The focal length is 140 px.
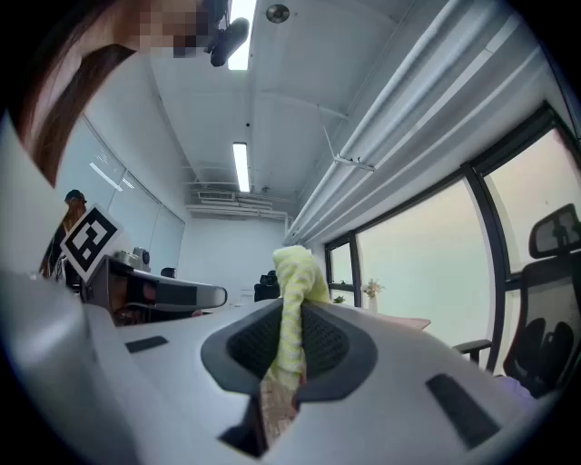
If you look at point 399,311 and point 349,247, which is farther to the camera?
point 349,247

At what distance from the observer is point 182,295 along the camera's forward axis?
4.24 inches

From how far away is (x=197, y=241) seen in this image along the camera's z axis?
11.004 feet

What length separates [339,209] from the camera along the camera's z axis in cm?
196.9

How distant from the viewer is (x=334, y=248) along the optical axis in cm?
274.7

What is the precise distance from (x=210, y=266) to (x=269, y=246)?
169.2 centimetres

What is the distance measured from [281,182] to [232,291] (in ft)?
9.91

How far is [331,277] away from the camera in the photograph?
2.80m

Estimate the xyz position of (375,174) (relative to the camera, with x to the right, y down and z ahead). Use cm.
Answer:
(80.3, -57.0, 119.0)

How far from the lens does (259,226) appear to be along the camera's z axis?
396.2 centimetres

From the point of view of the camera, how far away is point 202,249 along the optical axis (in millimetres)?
3319

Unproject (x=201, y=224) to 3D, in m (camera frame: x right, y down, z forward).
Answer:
(-2.715, -0.215, 3.546)

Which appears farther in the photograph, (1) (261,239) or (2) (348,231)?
(1) (261,239)

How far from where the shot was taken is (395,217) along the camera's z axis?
139.0 cm

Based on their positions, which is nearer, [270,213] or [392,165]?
[392,165]

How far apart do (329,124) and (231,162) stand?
2133mm

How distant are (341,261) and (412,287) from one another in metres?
1.47
